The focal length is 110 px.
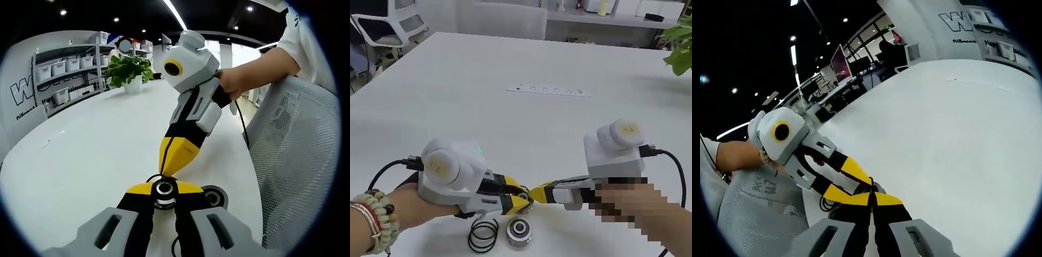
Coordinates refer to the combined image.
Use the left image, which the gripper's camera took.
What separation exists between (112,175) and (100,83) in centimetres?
261.1

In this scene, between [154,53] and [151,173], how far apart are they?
6.049m

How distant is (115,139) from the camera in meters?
0.246

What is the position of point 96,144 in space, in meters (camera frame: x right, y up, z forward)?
(-0.174, -0.033, 0.231)

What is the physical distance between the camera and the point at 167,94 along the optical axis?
0.640 meters

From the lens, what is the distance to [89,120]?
0.370m

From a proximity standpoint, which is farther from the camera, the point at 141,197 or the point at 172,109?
the point at 172,109

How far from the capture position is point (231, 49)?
12.871 feet

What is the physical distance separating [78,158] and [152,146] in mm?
174

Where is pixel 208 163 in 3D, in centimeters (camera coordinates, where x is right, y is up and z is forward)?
(6.5, -5.5, 17.3)

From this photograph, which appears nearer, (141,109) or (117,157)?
(117,157)

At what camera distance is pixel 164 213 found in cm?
10.5

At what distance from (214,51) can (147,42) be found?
10.624 ft

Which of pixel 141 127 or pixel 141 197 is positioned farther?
pixel 141 127

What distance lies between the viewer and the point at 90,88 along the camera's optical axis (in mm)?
1968

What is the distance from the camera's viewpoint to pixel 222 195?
0.102 meters

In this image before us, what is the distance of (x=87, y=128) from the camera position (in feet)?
1.014
